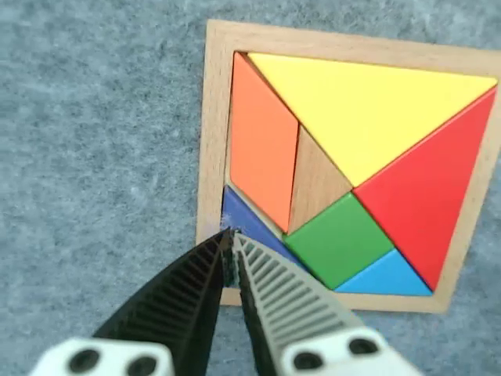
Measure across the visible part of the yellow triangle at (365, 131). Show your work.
Real size ~ 4.6 cm
Edges: (361, 182), (372, 65)
Size in the image = sqrt((372 - 361)**2 + (182 - 65)**2) = 118 px
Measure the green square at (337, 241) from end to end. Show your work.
Real size ~ 3.5 cm
Edges: (305, 264), (372, 219)
Size in the image = sqrt((372 - 305)**2 + (264 - 219)**2) = 81 px
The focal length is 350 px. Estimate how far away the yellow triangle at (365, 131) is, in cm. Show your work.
Distance from the camera = focal length * real size / size in the image = 350 * 4.6 / 118 = 13.6 cm
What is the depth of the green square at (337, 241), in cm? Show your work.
Distance from the camera = focal length * real size / size in the image = 350 * 3.5 / 81 = 15.1 cm
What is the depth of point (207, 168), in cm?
14.2
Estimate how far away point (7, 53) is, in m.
0.132
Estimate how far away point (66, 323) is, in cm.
17.0
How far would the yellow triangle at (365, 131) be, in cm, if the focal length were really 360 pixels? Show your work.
Distance from the camera = focal length * real size / size in the image = 360 * 4.6 / 118 = 14.0 cm
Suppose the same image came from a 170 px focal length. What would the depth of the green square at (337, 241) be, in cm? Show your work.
Distance from the camera = focal length * real size / size in the image = 170 * 3.5 / 81 = 7.3 cm
